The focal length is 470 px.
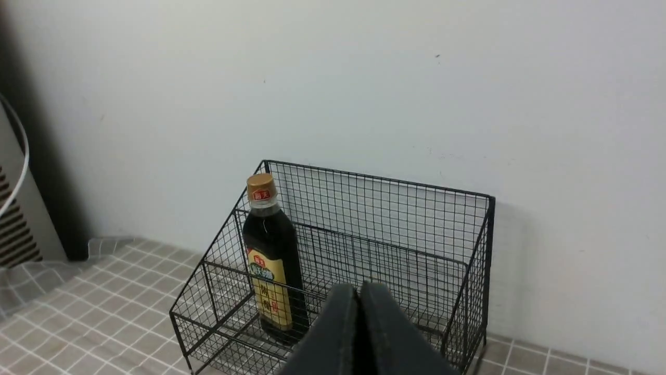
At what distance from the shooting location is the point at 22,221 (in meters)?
0.993

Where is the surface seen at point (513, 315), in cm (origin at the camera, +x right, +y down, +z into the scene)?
(3.8, 2.6, 10.0)

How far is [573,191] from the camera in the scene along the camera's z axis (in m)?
0.541

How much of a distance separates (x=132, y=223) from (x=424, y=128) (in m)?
0.691

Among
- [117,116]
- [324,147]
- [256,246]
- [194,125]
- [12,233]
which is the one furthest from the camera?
[12,233]

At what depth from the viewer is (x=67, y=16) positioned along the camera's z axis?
0.796 metres

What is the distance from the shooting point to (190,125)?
2.553 feet

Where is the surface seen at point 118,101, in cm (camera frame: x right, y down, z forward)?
(-37.9, -16.1, 83.7)

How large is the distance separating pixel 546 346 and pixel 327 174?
0.608m

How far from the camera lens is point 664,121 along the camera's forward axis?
46.4 cm

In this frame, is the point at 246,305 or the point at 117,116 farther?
the point at 117,116

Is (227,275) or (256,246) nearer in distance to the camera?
(256,246)

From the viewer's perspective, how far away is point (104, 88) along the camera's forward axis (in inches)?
32.98

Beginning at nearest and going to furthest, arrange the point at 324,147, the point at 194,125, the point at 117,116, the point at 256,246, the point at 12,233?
the point at 256,246 → the point at 324,147 → the point at 194,125 → the point at 117,116 → the point at 12,233

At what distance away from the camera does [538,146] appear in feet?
1.751

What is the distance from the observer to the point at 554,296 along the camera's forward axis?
611 mm

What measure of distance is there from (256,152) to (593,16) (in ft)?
1.569

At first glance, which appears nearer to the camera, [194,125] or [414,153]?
[414,153]

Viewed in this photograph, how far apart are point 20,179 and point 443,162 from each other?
85.9 cm

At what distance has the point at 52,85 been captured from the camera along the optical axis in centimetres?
90.7

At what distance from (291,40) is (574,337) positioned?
58.0 centimetres

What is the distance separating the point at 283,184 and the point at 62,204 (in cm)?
66.7

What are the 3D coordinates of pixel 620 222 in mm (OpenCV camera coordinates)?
(323, 33, 533)
